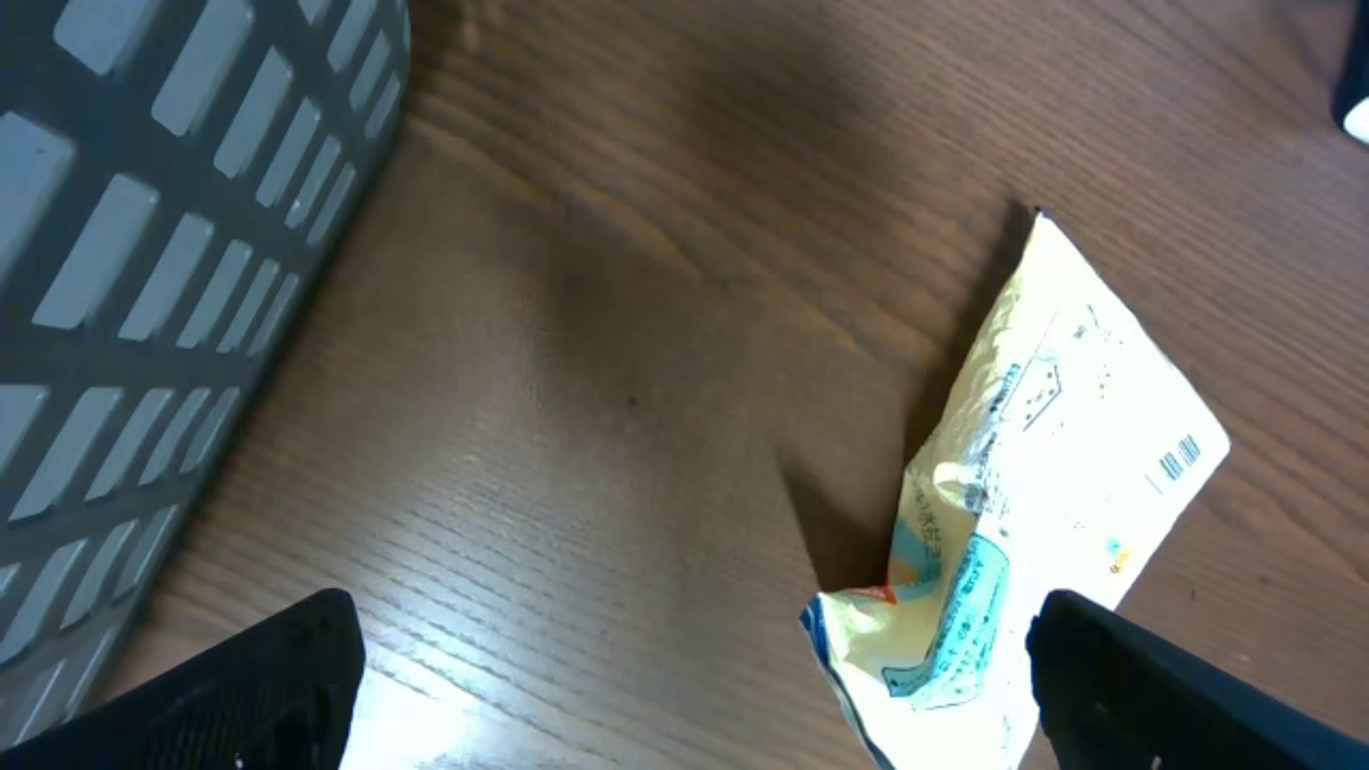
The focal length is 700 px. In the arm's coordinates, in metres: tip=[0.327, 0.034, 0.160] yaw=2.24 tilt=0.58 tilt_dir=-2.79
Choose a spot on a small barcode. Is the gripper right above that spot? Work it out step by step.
Small barcode: pixel (1181, 458)
Spot straight below the gripper: (597, 515)
Offset right in the picture ≈ 0.220 m
Offset up in the picture ≈ 0.022 m
Picture right, in the arm's axes = (cos(yaw), sin(yaw)) = (cos(2.24), sin(2.24)) = (-0.620, 0.784)
Picture up, in the arm's axes = (-sin(yaw), cos(yaw)) = (-0.784, -0.620)
Move = offset right × picture right + offset up × picture up = 0.220 × (-0.620, 0.784) + 0.022 × (-0.784, -0.620) = (-0.154, 0.159) m
New position = tip + move = (0.327, 0.034) + (-0.154, 0.159) = (0.173, 0.193) m
Length of the move = √((-0.154)² + 0.159²) = 0.221 m
Lined up (within 0.02 m)? 0.221 ≥ 0.02, so no
